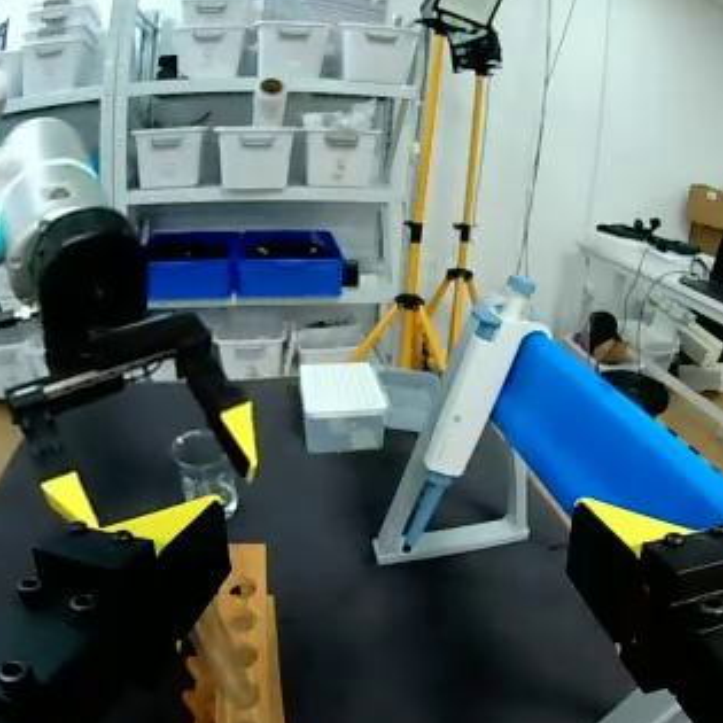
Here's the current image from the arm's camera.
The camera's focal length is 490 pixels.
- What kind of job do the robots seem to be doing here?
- They seem to be handling laboratory equipment on a table.
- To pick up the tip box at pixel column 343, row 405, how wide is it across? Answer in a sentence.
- A grasp on the tip box at pixel column 343, row 405 requires a jaw opening of about 4.3 inches.
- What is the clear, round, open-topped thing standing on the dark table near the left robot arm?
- It is a clear glass beaker.
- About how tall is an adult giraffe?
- Around 4.5 to 5.5 metres
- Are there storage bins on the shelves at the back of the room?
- Yes, there are.
